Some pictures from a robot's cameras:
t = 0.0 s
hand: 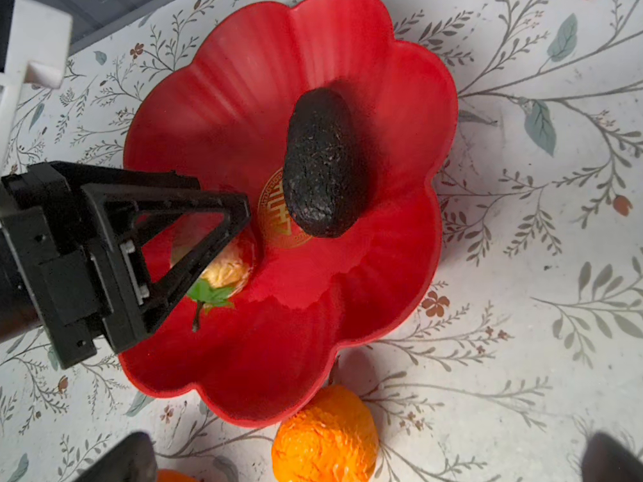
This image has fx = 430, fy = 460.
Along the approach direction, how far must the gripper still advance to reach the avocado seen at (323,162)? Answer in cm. Roughly 16.4 centimeters.
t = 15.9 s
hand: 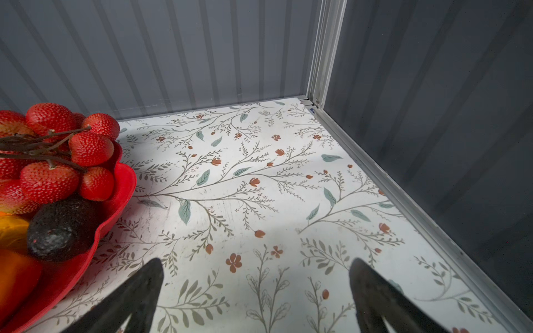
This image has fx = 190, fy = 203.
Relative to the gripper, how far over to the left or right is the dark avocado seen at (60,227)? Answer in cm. Left by 18.1 centimeters.
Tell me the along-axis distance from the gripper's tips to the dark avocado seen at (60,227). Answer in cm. Roughly 7.0 centimeters.
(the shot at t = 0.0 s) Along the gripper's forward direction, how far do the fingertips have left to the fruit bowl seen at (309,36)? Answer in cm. Roughly 25.2 centimeters.
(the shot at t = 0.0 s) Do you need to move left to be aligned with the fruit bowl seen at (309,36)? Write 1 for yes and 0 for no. 1
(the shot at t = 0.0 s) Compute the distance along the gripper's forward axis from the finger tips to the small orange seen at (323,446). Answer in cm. Roughly 6.9 centimeters.
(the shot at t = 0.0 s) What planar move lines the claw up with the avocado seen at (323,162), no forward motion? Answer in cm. Left by 2.3 centimeters, up by 0.3 centimeters.
